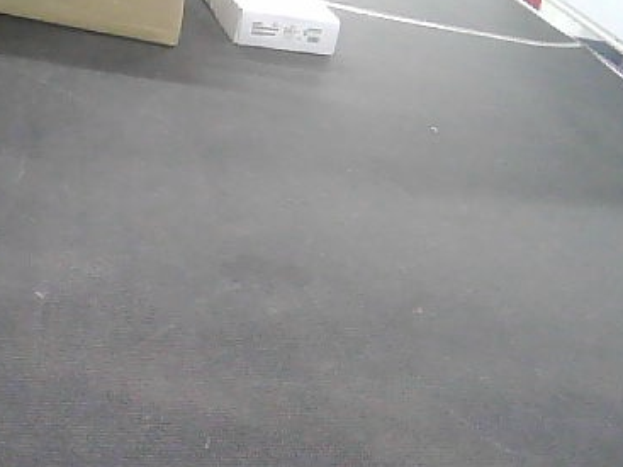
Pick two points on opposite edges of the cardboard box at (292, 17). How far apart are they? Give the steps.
Physical span ≈ 15.6 cm
Endpoints: (216, 17), (336, 17)
Apparent span = 336 - 216 = 120 px
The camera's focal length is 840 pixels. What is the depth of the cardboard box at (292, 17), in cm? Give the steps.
Distance from the camera = focal length * physical span / apparent span = 840 * 15.6 / 120 = 109.2 cm
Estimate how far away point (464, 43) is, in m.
1.344
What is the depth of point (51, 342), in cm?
50.9
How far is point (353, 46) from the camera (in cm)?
117.7
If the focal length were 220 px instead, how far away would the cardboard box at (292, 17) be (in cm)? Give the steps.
Distance from the camera = focal length * physical span / apparent span = 220 * 15.6 / 120 = 28.6 cm
